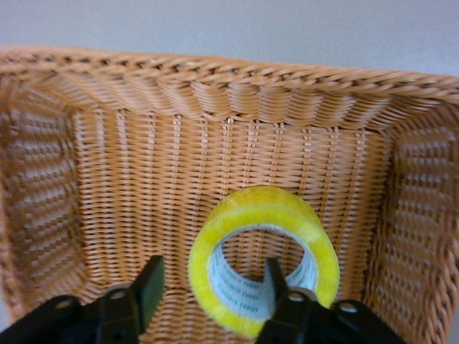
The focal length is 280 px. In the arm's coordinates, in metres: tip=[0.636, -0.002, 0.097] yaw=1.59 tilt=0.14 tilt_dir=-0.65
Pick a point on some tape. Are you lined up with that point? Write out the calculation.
Tape: at (233, 299)
Going straight down, the gripper lands at: (223, 245)
Gap right in the picture ~ 0.006 m
Gap up in the picture ~ -0.053 m
Picture right, in the arm's axes = (cos(yaw), sin(yaw)) = (cos(1.59), sin(1.59)) = (-0.019, 1.000)
Picture up, in the arm's axes = (-sin(yaw), cos(yaw)) = (-1.000, -0.019)
Move = gap right * picture right + gap up * picture up = 0.006 * (-0.019, 1.000) + (-0.053) * (-1.000, -0.019) = (0.053, 0.007) m
Goal = tip + move = (0.636, -0.002) + (0.053, 0.007) = (0.689, 0.005) m
Distance to move = sqrt(0.053**2 + 0.007**2) = 0.053 m
Lined up (within 0.02 m)? 0.053 >= 0.02, so no
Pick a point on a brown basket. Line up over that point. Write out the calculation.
Brown basket: at (123, 146)
Going straight down, the gripper lands at: (223, 245)
Gap right in the picture ~ -0.091 m
Gap up in the picture ~ 0.072 m
Picture right, in the arm's axes = (cos(yaw), sin(yaw)) = (cos(1.59), sin(1.59)) = (-0.019, 1.000)
Picture up, in the arm's axes = (-sin(yaw), cos(yaw)) = (-1.000, -0.019)
Move = gap right * picture right + gap up * picture up = -0.091 * (-0.019, 1.000) + 0.072 * (-1.000, -0.019) = (-0.070, -0.092) m
Goal = tip + move = (0.636, -0.002) + (-0.070, -0.092) = (0.566, -0.094) m
Distance to move = sqrt((-0.070)**2 + (-0.092)**2) = 0.116 m
Lined up before the move (within 0.02 m)? 0.116 >= 0.02, so no
